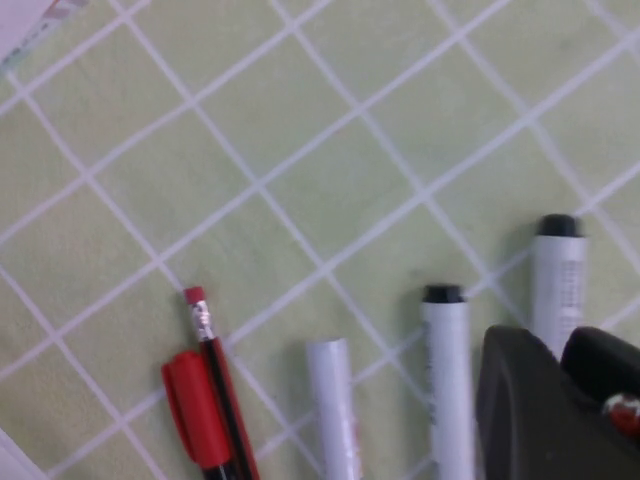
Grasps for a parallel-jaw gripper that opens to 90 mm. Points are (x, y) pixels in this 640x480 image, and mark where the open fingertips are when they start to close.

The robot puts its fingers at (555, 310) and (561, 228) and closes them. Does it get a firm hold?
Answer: No

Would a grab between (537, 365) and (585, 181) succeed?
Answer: Yes

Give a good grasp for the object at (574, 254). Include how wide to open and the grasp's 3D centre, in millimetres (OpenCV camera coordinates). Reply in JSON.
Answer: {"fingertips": [[504, 268], [602, 269]], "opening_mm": 35, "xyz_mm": [86, 7, 219]}

